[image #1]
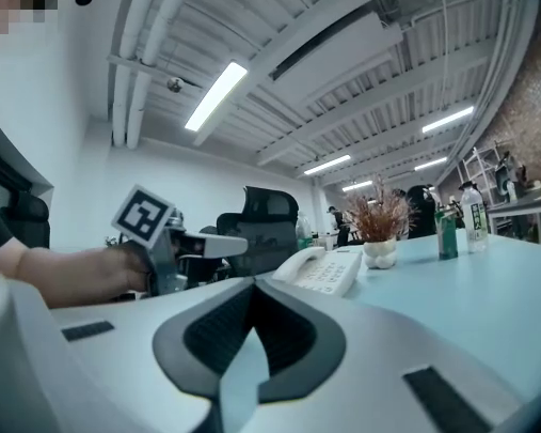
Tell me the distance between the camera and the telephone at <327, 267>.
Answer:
1.2ft or so.
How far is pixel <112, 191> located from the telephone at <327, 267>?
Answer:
The distance is about 10.2ft.
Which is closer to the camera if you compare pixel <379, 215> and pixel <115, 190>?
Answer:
It's pixel <379, 215>.
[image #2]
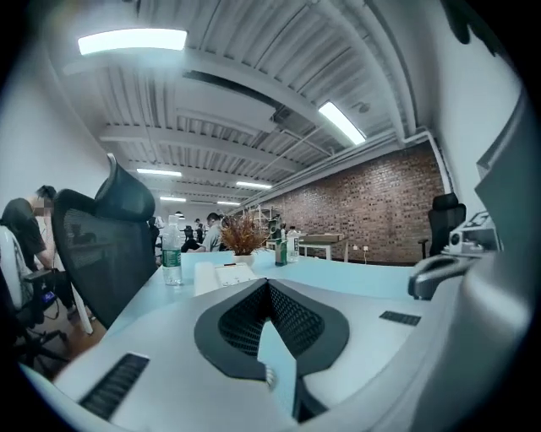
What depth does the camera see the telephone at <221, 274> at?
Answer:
About 1.0ft.
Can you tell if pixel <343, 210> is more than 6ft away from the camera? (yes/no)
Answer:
yes
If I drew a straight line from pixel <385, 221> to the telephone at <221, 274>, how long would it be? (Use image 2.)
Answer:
~12.5ft
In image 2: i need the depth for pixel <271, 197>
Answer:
Roughly 18.9ft.
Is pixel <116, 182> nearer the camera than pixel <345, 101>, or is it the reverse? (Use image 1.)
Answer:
Pixel <116, 182>.
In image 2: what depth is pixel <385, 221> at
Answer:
The depth is 8.5ft.
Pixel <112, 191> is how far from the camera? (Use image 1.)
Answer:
Pixel <112, 191> sits about 6.2ft away.
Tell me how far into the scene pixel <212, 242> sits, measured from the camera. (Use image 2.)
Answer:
Pixel <212, 242> sits about 5.0ft away.
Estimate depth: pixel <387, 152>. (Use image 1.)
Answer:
The camera is 14.3ft from pixel <387, 152>.
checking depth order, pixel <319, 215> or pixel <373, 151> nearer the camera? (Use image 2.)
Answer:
Pixel <373, 151> is the nearer one.
